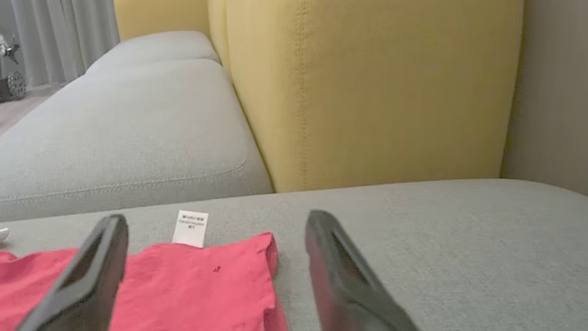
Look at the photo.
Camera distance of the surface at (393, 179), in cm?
Approx. 64.0 cm

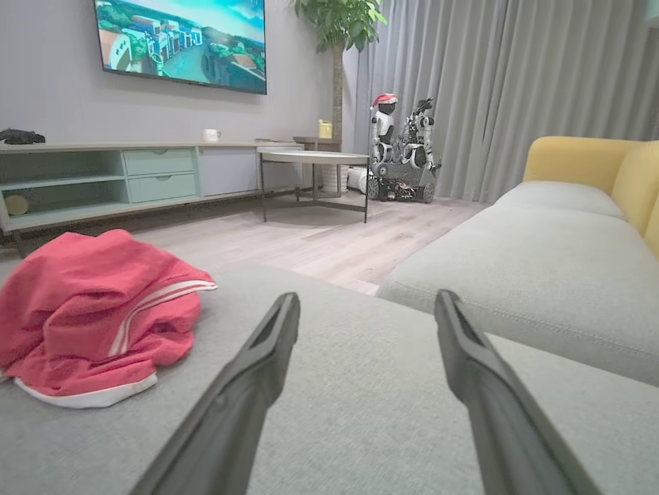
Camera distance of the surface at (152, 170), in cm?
Approx. 209.0 cm

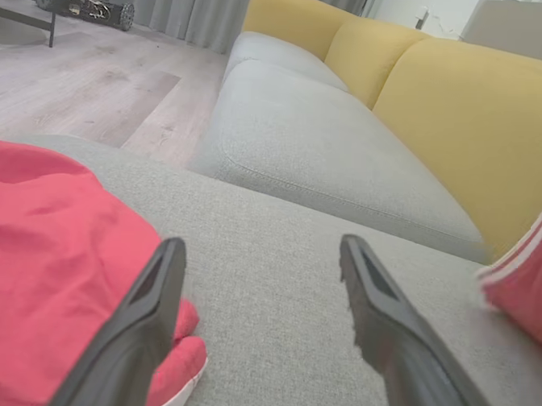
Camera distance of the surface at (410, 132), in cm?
Approx. 127.3 cm

